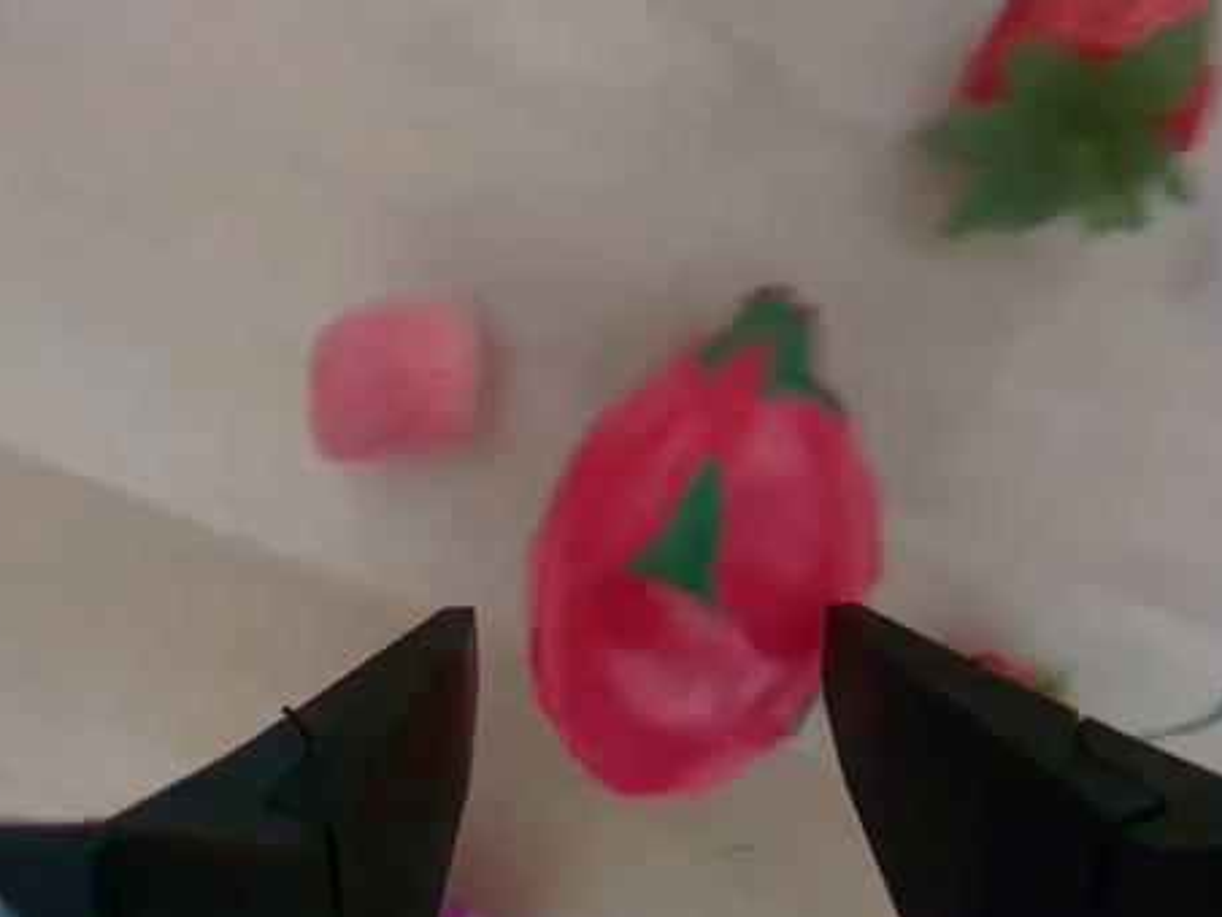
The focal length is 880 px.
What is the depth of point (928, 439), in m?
0.149
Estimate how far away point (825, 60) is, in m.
0.142
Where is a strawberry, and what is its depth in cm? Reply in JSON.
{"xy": [1074, 125], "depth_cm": 11.7}
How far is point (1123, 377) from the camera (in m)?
0.144
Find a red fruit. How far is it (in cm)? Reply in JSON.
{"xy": [706, 539], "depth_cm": 11.3}
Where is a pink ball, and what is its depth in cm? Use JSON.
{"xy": [393, 380], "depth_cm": 13.4}
